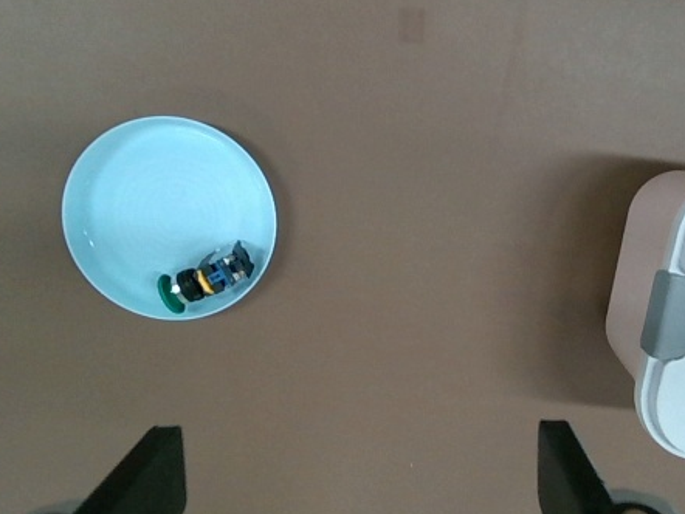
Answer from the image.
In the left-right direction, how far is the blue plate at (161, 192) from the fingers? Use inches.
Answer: Around 8.2 in left.
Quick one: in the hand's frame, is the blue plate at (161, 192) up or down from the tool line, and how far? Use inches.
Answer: Move the gripper 1.7 in up.
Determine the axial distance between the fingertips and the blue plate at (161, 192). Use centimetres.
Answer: Approximately 38.0 cm.
